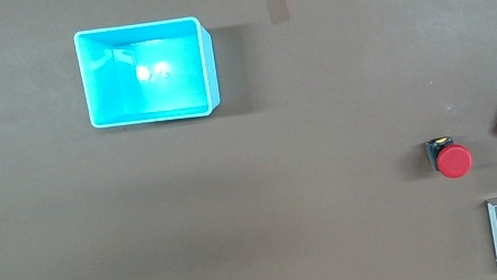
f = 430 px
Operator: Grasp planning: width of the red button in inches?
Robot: It's about 1.6 inches across.
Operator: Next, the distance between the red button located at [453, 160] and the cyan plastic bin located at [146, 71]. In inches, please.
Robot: About 15.5 inches apart.
